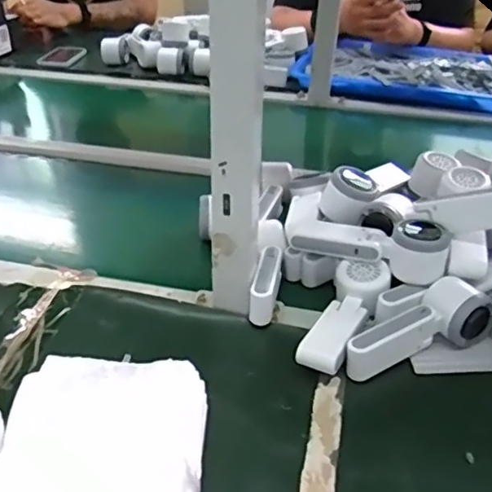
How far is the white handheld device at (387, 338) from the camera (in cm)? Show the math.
Edge pixels: (346, 367), (438, 317)
Physical size ≈ 10.2 cm
Size in the image = sqrt((438 - 346)^2 + (367 - 317)^2) = 105 px
Focal length ≈ 590 px
Distance from the camera = focal length * physical size / size in the image = 590 * 10.2 / 105 = 57.3 cm
